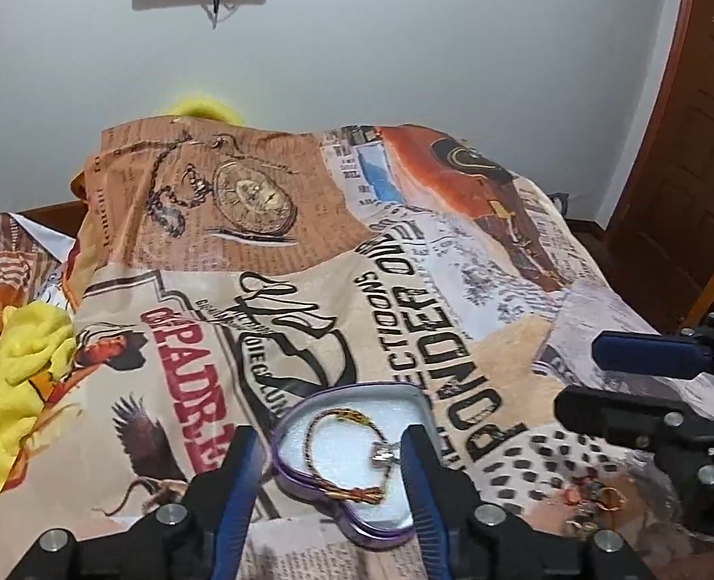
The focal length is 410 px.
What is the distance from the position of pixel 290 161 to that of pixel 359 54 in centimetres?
80.6

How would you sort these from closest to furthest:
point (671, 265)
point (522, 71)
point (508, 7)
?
point (508, 7)
point (522, 71)
point (671, 265)

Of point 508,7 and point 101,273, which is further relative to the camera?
point 508,7

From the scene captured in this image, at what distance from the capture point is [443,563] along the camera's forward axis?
0.07m

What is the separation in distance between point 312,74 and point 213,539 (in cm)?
140.3

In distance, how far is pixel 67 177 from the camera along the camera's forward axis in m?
1.13

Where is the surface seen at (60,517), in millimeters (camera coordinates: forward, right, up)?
(167, -177, -132)

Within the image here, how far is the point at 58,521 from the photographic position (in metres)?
0.17

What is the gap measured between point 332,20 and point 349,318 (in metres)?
1.21

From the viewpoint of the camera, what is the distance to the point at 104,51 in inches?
36.84

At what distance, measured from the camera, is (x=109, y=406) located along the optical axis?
218 mm

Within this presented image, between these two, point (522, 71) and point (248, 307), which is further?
point (522, 71)

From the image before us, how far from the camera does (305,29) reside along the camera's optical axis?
44.22 inches

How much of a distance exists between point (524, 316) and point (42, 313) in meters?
0.50

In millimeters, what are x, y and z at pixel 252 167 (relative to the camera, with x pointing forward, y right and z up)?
(596, -158, 192)

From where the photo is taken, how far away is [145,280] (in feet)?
1.35

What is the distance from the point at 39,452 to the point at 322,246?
418mm

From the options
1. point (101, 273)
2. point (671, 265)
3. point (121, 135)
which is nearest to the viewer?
point (101, 273)

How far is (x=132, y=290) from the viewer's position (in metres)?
0.40

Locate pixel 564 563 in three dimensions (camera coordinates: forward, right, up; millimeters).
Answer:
(60, 43, -53)

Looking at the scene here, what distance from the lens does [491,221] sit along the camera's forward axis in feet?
2.10

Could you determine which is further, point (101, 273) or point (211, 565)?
point (101, 273)

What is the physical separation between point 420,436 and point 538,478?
14.5 cm
